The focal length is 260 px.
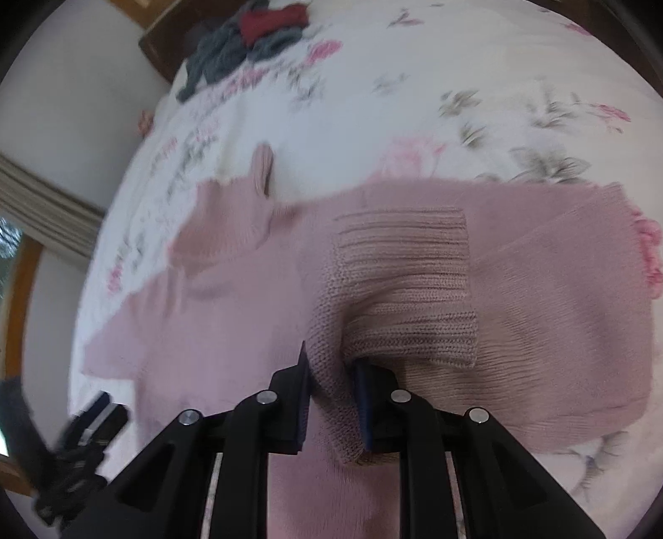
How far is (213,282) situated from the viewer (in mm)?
269

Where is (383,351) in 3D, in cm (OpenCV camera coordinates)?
(2.2, 3.4, 10.4)

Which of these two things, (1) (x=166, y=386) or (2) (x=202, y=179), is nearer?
(1) (x=166, y=386)

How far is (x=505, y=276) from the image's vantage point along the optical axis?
0.13 m

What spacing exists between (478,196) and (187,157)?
0.58m

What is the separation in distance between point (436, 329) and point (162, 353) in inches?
13.50

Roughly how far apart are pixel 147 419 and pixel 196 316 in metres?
0.20

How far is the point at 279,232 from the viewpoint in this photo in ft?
0.81

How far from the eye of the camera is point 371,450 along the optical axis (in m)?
0.06

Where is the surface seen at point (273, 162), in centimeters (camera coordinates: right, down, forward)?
(-7.4, -13.7, 30.6)

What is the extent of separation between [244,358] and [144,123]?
1853 millimetres

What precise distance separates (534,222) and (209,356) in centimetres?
30.8

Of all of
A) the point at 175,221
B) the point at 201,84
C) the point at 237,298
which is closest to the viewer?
the point at 237,298

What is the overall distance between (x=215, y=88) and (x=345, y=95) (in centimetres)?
62.4

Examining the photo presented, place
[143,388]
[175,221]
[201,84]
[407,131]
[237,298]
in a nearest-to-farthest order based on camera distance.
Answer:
1. [407,131]
2. [237,298]
3. [143,388]
4. [175,221]
5. [201,84]

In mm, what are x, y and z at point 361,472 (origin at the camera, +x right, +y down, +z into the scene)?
(20, 132, 129)

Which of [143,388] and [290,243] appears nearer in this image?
[290,243]

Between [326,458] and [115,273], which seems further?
[115,273]

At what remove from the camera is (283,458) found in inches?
6.26

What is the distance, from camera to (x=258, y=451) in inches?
2.02

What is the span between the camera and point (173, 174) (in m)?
0.49

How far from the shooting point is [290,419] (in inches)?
2.67

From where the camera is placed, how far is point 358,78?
28.8cm
